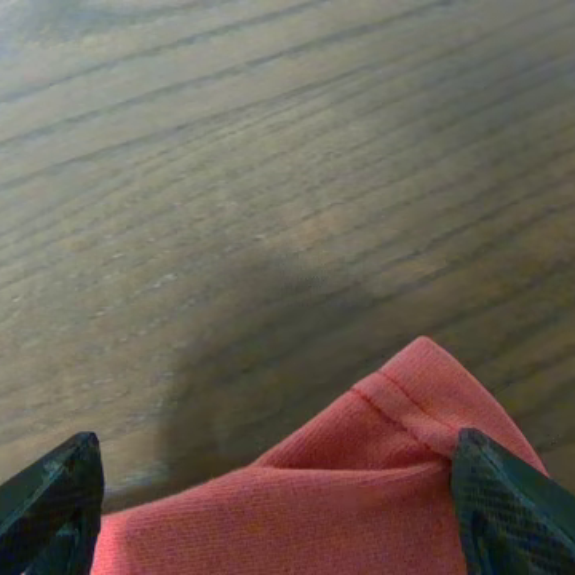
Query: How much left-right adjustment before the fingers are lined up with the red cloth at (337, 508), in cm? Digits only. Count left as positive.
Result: -1.3
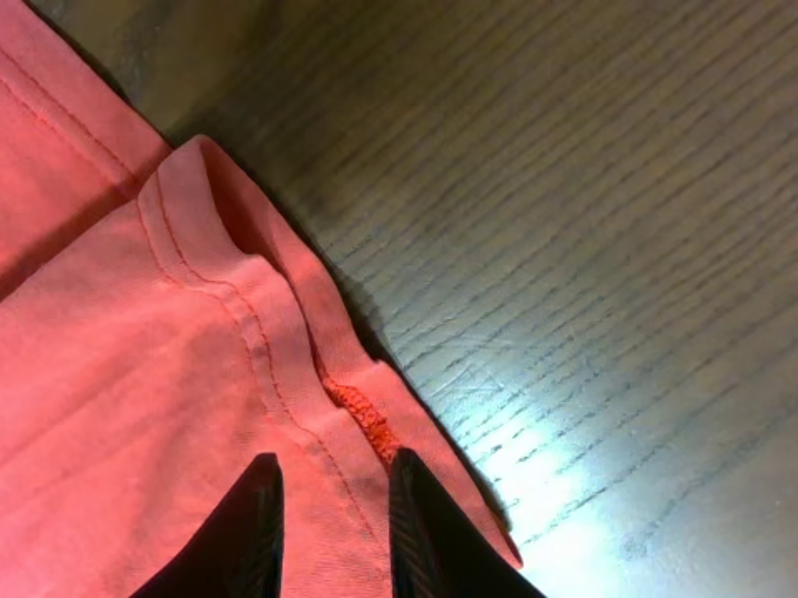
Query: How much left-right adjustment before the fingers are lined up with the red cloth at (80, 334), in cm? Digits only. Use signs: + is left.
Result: +6.8
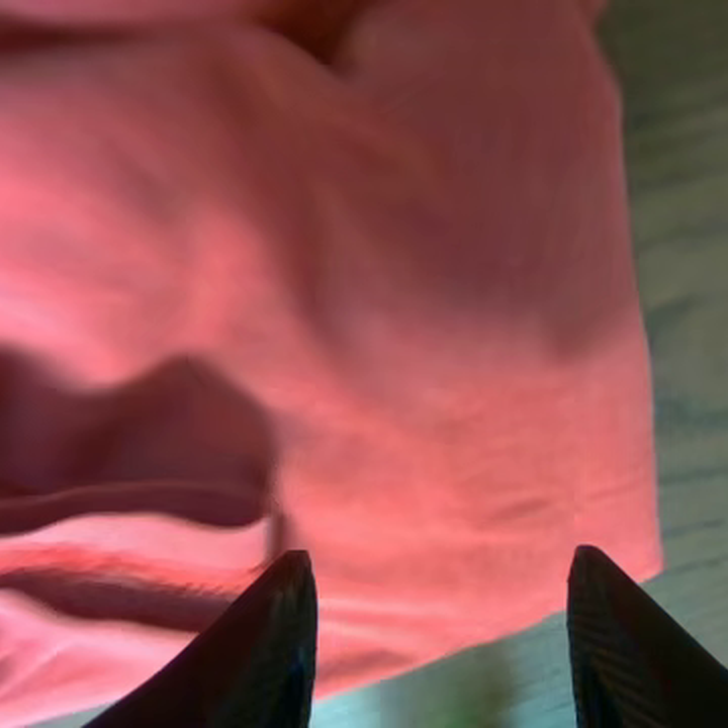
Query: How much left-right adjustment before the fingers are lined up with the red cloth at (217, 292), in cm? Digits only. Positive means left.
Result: +5.0
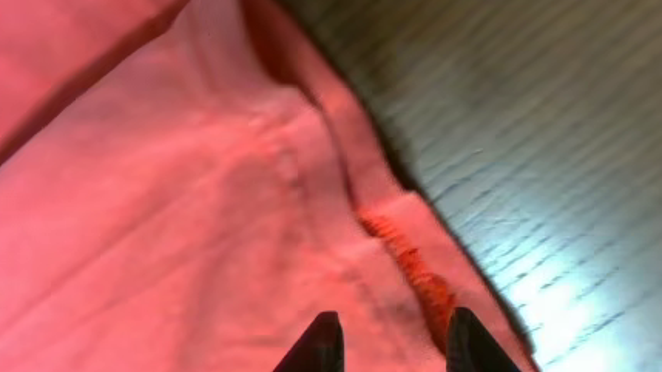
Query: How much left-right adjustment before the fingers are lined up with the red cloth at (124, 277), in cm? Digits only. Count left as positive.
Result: +8.4
